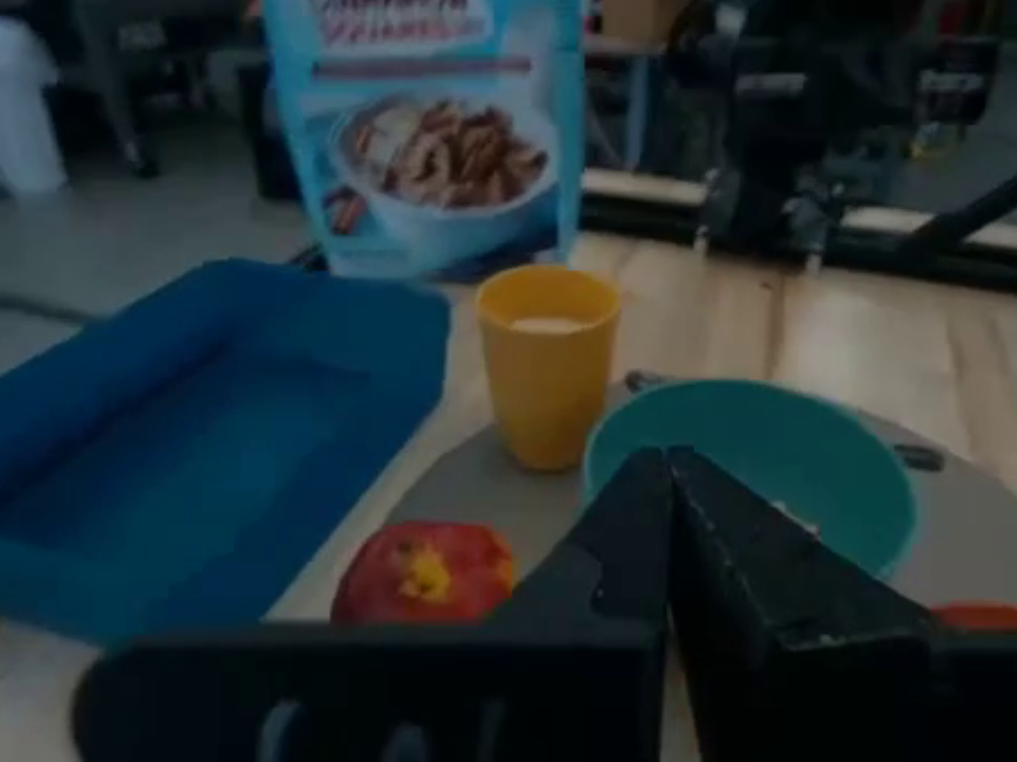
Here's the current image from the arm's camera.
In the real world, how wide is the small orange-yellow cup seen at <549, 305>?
6.8 cm.
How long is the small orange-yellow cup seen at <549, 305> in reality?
11.8 cm.
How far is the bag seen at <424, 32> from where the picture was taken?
53.7 cm.
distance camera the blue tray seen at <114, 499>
39.9 cm.
